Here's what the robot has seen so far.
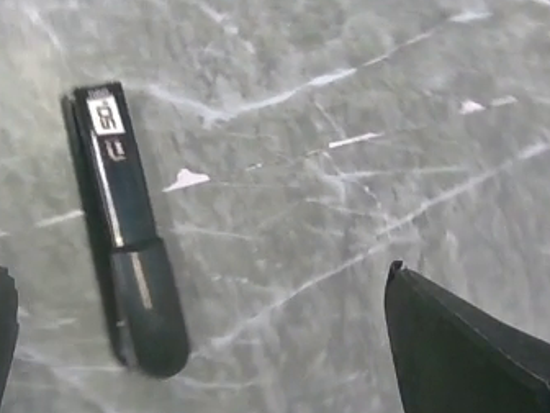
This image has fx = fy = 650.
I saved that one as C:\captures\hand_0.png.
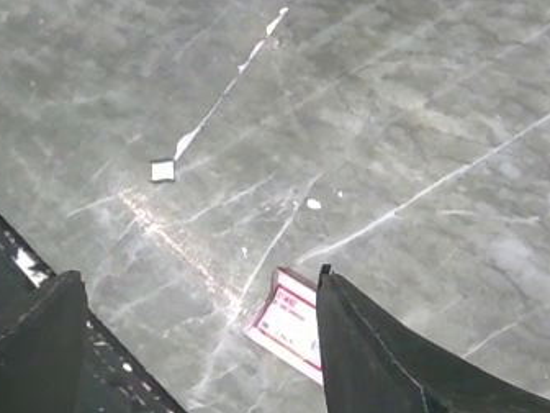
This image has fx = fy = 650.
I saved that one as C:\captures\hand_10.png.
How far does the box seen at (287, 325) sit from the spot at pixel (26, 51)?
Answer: 0.262m
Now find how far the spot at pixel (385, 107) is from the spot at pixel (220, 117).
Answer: 0.095m
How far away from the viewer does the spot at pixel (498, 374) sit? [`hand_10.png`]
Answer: 0.309m
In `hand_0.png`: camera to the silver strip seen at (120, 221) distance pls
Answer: 0.297m
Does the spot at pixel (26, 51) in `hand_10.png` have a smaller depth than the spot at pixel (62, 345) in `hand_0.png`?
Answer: No
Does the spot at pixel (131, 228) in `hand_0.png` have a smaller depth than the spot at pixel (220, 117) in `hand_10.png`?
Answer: Yes
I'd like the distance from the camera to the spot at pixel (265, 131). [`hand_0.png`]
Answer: 0.376m
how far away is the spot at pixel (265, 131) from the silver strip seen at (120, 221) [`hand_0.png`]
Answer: 0.115m
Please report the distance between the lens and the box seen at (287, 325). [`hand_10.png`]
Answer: 0.332m
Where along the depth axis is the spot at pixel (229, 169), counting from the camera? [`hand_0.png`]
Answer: 0.367m
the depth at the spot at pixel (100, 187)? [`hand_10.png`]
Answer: 0.394m
